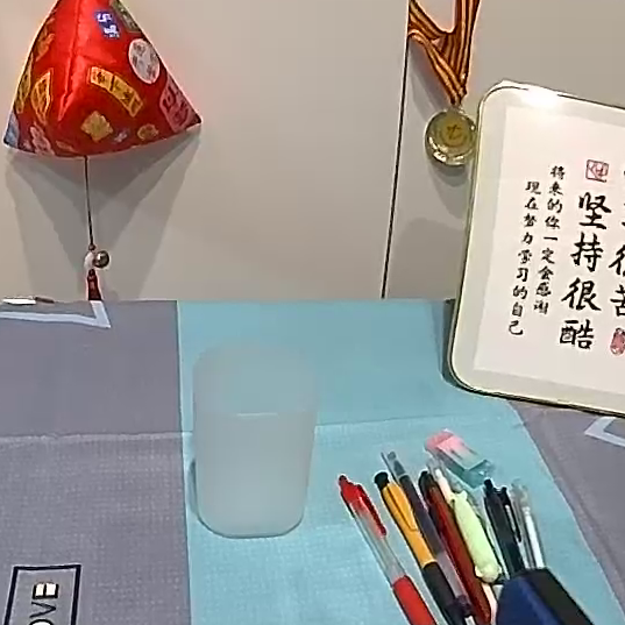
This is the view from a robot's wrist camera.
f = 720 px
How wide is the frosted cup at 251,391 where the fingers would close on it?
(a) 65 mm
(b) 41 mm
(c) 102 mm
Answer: a
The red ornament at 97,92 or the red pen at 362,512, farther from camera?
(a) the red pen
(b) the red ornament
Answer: b
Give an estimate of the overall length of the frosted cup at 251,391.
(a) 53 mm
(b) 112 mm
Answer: b
